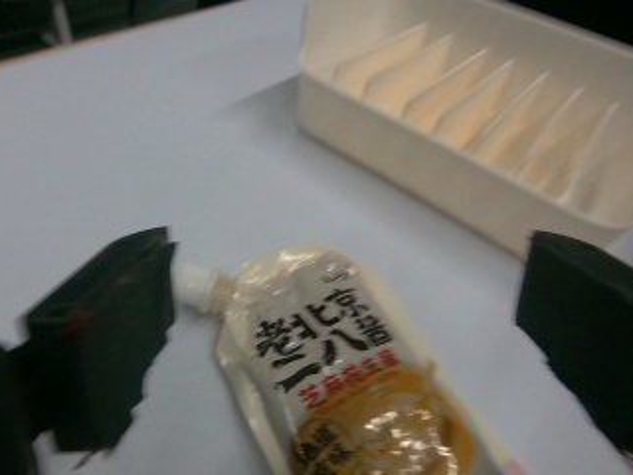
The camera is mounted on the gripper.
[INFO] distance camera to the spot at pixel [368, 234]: 26 cm
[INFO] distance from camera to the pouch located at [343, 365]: 18 cm
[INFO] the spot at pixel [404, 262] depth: 25 cm
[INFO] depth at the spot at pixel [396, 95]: 27 cm
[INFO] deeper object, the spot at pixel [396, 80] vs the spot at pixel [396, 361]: The spot at pixel [396, 80]
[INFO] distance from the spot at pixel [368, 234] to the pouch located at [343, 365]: 10 cm
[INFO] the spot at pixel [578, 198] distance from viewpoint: 31 cm
